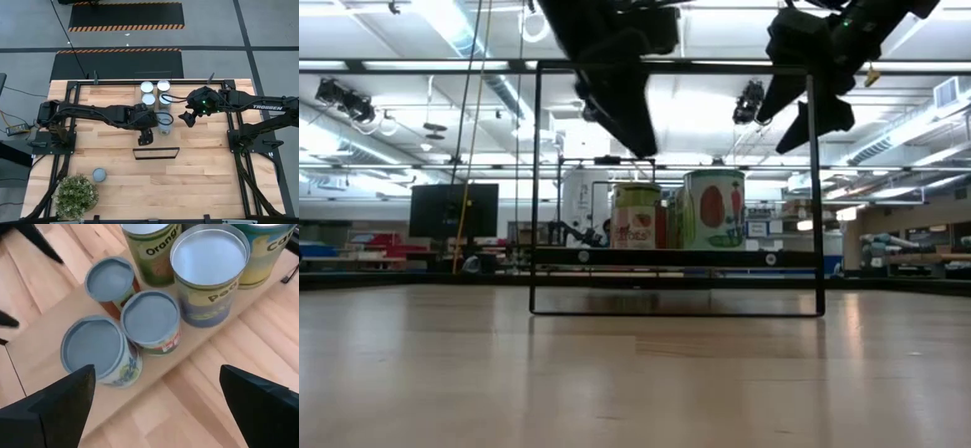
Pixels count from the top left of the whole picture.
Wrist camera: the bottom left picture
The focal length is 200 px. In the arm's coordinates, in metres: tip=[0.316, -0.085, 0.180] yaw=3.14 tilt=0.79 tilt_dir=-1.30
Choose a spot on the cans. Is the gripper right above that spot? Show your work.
Cans: at (150, 323)
Spot straight below the gripper: (184, 401)
Error right in the picture ≈ -0.024 m
Error up in the picture ≈ 0.073 m
Picture right, in the arm's axes = (cos(yaw), sin(yaw)) = (cos(3.14), sin(3.14)) = (-1.000, 0.002)
Picture up, in the arm's axes = (-sin(yaw), cos(yaw)) = (-0.002, -1.000)
Move = error right · picture right + error up · picture up = -0.024 · (-1.000, 0.002) + 0.073 · (-0.002, -1.000) = (0.024, -0.073) m
Goal = tip + move = (0.316, -0.085) + (0.024, -0.073) = (0.340, -0.158) m
Length of the move = √(0.024² + (-0.073)²) = 0.077 m
Lined up (within 0.02 m)? 0.077 ≥ 0.02, so no
